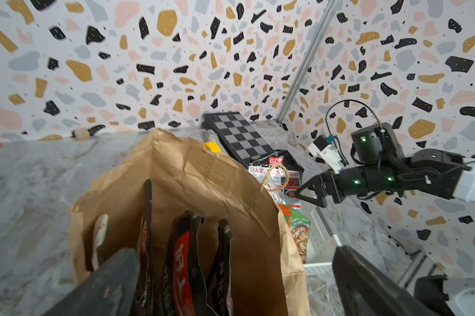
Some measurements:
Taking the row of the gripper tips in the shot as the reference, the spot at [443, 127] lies above it.
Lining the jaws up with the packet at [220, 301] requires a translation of 2 centimetres to the left and 14 centimetres down.
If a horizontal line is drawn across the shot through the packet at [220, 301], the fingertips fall above it.
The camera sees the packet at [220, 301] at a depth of 20 centimetres.
